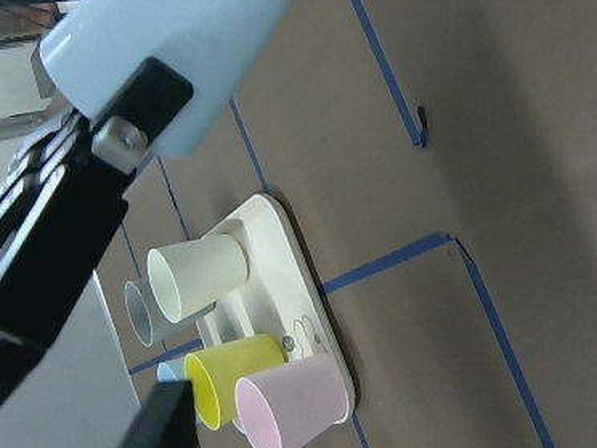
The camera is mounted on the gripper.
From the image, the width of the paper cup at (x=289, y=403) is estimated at 7 cm.
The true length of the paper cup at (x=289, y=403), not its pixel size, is 10 cm.
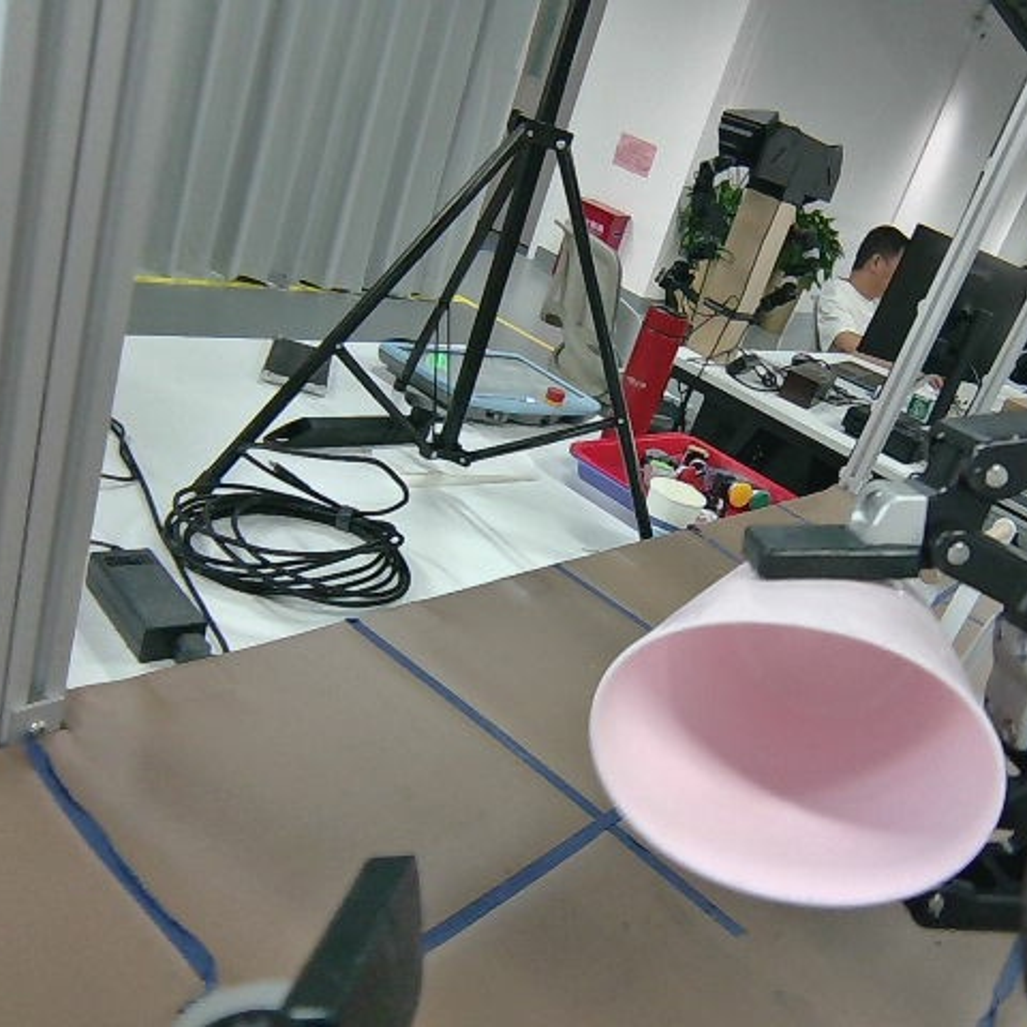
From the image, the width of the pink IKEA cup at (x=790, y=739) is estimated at 9 cm.
